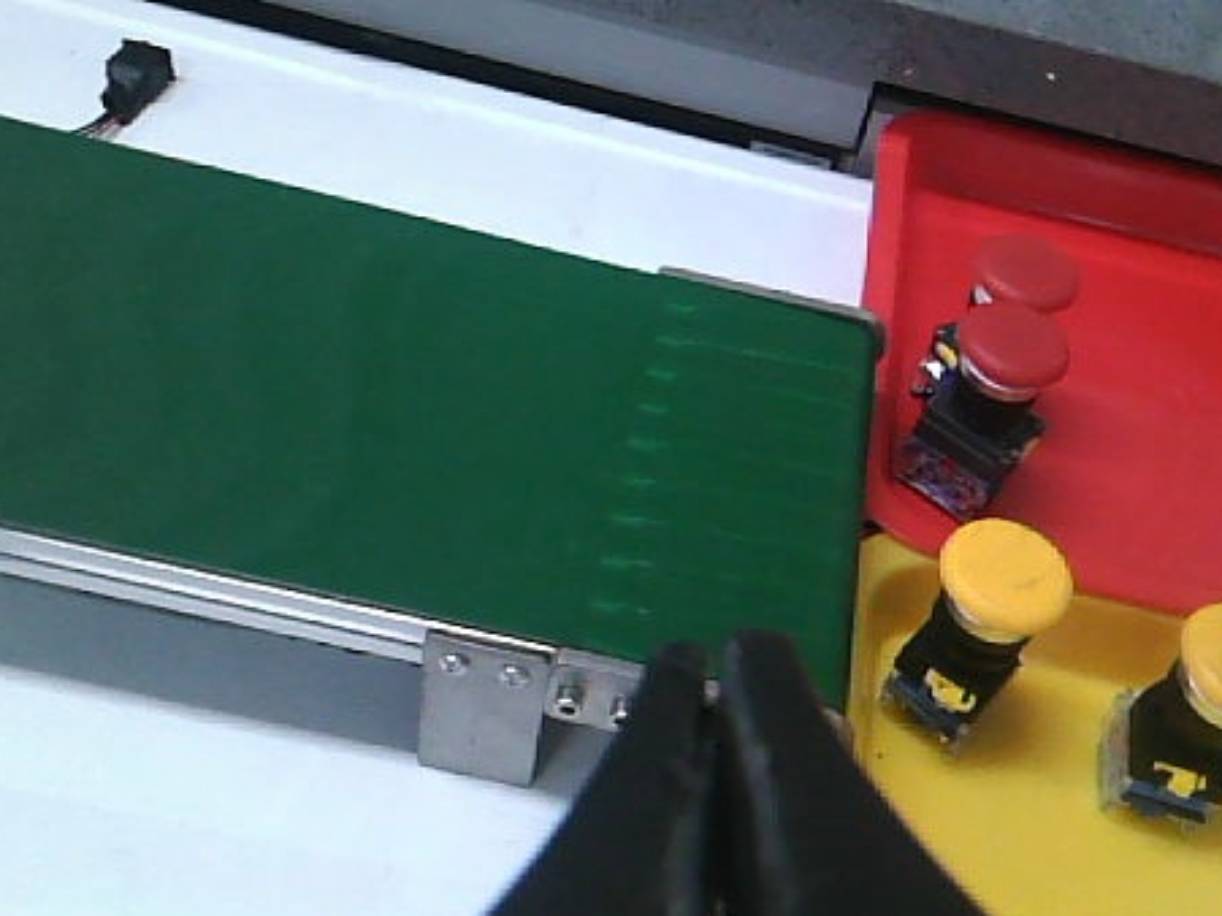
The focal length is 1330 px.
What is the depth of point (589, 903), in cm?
7.4
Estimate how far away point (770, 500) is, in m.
0.388
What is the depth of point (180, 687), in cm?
39.1
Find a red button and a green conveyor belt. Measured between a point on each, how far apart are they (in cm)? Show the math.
Red button: at (1025, 269), depth ≈ 46.6 cm
Green conveyor belt: at (120, 350), depth ≈ 38.1 cm
Difference across the image ≈ 27.9 cm
Depth difference = 46.6 − 38.1 = 8.5 cm
Distance = √(difference across the image² + depth difference²) = √(27.9² + 8.5²) = 29.2 cm
